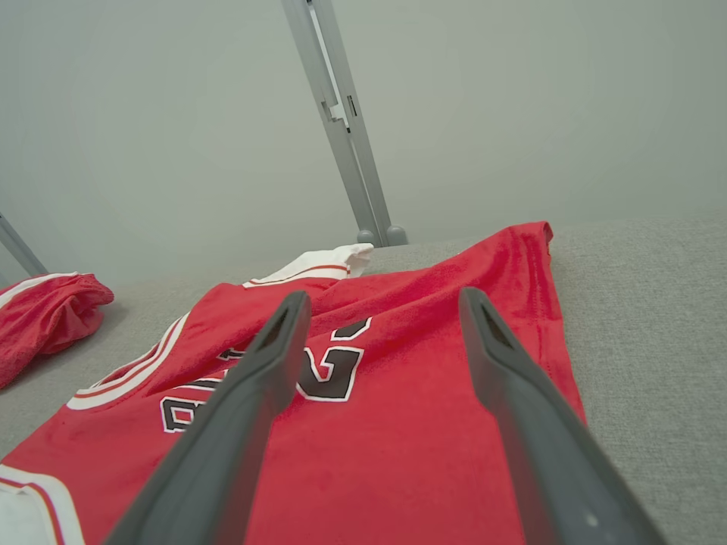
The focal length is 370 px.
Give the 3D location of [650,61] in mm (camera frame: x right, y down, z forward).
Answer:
(422, -311, 525)

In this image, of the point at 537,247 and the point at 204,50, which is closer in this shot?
the point at 537,247

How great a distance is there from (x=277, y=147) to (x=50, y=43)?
0.508 meters

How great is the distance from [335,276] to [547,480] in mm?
295

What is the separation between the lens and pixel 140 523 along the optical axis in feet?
0.179

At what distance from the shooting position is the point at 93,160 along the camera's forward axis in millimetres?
874

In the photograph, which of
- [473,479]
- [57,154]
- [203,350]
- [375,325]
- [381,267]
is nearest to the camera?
[473,479]

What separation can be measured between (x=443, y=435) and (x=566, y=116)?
58.7 centimetres

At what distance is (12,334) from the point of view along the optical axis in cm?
41.4

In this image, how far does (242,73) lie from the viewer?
68.4 cm

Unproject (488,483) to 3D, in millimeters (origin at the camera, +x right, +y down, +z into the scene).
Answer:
(65, 109, 190)

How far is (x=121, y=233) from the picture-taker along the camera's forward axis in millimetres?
987

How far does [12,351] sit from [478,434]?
0.496m

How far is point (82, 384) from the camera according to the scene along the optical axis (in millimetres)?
381

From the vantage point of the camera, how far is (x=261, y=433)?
0.252ft

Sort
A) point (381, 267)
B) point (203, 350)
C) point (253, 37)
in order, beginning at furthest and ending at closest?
point (253, 37) > point (381, 267) > point (203, 350)

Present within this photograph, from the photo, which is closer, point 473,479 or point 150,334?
point 473,479

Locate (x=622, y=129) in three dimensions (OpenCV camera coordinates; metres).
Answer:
(0.418, -0.231, 0.583)

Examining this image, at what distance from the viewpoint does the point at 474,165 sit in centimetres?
67.7

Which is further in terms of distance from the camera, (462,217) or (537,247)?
(462,217)

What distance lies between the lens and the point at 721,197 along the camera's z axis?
1.965 feet

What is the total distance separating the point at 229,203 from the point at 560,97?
0.684 meters

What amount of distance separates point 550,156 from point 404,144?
25.5 cm
